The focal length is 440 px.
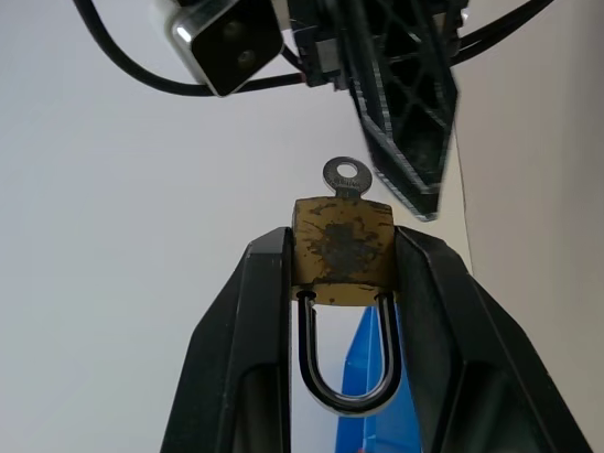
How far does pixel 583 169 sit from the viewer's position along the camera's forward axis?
226 mm

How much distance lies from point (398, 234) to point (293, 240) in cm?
2.4

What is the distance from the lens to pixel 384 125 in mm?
105

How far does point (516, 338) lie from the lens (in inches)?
2.57

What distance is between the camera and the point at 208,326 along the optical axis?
69 millimetres

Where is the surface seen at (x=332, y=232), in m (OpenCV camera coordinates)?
(0.006, 0.001, 0.093)

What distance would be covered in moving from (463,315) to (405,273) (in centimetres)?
2.5

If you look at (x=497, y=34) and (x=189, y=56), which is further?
(x=497, y=34)

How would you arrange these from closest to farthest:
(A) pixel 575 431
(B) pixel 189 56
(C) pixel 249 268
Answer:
(A) pixel 575 431 < (C) pixel 249 268 < (B) pixel 189 56

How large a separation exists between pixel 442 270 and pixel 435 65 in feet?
0.19

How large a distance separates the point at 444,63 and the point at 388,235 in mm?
48

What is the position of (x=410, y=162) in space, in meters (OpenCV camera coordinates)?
(0.026, -0.015, 0.102)

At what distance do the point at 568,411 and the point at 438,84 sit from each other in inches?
3.02

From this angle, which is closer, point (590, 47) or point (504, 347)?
point (504, 347)

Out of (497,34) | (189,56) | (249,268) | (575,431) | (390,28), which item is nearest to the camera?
(575,431)

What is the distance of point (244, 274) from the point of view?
0.08 metres

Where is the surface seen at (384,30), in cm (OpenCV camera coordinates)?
(2.1, -5.1, 11.1)

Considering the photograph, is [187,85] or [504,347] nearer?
[504,347]

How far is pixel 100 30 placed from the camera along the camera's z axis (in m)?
0.14

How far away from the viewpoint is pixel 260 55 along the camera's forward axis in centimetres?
17.2

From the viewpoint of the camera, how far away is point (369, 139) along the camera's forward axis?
0.392 ft

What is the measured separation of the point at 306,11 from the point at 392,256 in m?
0.09

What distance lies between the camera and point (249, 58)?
0.17m
